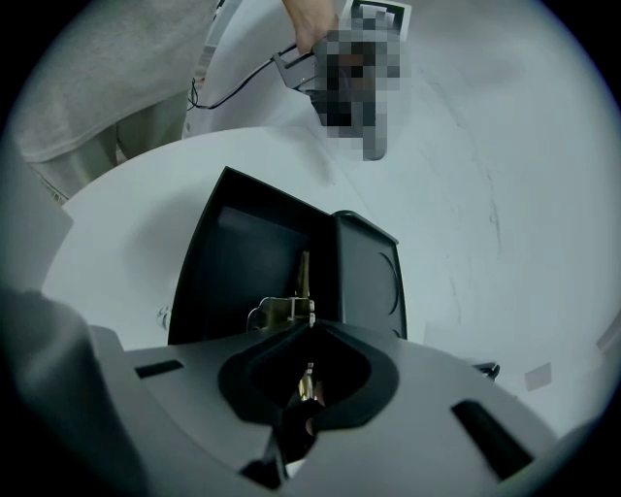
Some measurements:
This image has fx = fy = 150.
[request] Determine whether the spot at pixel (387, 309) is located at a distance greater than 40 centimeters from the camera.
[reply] No
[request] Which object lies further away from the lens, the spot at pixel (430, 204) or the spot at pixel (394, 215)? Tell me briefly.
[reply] Probably the spot at pixel (394, 215).
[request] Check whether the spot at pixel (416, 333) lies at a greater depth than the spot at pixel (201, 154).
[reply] Yes
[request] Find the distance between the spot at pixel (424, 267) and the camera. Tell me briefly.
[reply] 37.6 centimeters from the camera.
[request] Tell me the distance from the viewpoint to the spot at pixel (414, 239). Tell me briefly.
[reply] I'd say 35.0 centimeters.
